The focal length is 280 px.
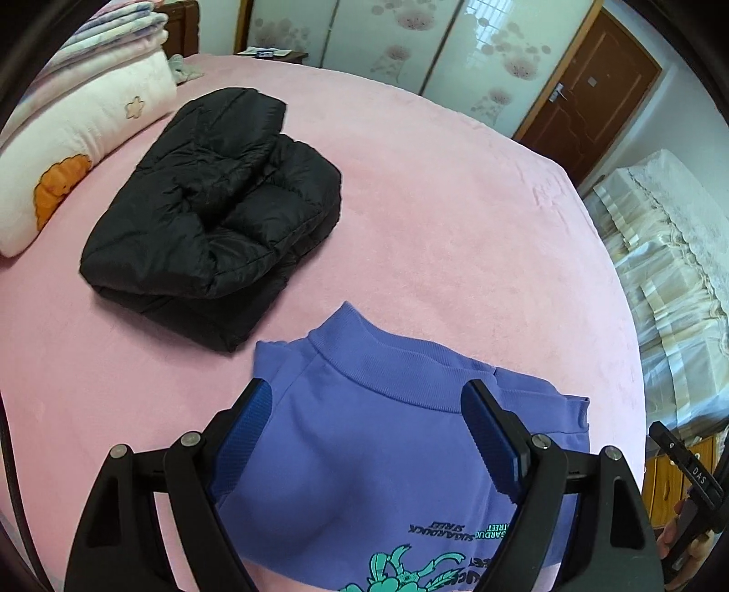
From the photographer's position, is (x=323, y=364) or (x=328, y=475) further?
(x=323, y=364)

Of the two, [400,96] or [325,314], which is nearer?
[325,314]

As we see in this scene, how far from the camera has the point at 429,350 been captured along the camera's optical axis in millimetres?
326

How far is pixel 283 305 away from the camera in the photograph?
339 millimetres

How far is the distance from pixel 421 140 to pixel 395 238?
46.1 cm

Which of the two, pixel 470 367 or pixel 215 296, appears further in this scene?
pixel 470 367

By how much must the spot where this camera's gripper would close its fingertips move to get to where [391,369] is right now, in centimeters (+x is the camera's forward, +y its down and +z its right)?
(17.8, 3.4, 3.2)

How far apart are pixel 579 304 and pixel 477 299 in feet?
1.06

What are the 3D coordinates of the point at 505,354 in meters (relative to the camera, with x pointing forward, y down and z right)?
(0.384, 0.070, 0.217)

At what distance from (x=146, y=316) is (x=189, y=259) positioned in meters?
0.16

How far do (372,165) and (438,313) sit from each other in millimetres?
362

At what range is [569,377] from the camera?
39.3cm

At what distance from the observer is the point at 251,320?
0.29 m

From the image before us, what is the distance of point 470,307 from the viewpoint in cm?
41.2

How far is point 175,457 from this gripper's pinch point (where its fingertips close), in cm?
9.0

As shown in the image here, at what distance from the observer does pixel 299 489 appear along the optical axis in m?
0.22

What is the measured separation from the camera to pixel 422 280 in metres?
0.41

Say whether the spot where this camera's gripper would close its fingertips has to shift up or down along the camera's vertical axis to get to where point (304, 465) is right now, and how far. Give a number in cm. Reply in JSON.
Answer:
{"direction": "down", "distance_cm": 11.9}

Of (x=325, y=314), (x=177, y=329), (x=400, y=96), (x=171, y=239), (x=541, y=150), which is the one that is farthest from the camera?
(x=541, y=150)

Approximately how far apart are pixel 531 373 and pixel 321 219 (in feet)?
1.24

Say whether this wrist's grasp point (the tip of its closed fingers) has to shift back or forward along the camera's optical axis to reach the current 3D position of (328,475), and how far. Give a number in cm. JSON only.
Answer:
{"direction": "forward", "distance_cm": 10.7}

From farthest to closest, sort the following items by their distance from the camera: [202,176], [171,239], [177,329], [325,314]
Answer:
[325,314] > [177,329] > [202,176] > [171,239]

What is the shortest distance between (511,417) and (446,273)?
376 millimetres

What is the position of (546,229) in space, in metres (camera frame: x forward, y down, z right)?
(0.623, -0.215, 0.501)

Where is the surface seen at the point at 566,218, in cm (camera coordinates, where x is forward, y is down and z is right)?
(71.1, -29.6, 67.1)

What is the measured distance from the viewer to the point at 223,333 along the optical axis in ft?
0.89

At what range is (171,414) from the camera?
239 mm
